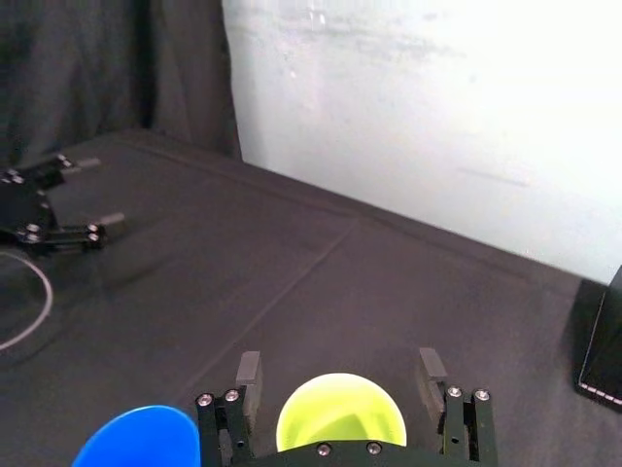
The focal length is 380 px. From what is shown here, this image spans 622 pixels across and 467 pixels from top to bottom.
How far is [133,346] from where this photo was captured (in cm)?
35.0

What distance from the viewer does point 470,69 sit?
0.603m

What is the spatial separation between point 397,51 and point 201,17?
372mm

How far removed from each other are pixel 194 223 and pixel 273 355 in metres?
0.244

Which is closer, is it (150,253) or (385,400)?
(385,400)

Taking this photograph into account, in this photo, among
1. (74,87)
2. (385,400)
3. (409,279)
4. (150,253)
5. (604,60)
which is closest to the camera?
(385,400)

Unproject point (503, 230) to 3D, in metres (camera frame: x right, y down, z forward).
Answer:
(0.352, -0.018, 0.708)

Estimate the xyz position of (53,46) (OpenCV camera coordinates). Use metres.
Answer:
(-0.455, -0.338, 0.662)

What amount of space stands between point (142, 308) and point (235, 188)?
0.817 feet

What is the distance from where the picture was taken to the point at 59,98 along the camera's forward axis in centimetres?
69.7

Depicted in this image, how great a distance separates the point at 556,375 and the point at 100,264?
478mm

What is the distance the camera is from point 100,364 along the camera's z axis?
0.336m

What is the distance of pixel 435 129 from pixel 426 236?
309 millimetres

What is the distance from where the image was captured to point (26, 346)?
35.5 cm

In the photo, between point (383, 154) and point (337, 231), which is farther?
point (383, 154)

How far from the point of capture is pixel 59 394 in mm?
314

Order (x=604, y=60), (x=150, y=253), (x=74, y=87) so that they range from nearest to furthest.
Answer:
1. (x=150, y=253)
2. (x=604, y=60)
3. (x=74, y=87)

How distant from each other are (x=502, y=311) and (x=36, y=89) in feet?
2.670

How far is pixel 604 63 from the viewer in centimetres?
49.8

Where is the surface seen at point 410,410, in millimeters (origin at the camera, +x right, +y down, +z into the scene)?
(74, 131, 293)

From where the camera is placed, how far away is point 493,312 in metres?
0.368

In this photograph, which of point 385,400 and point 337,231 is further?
point 337,231

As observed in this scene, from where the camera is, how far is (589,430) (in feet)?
0.907
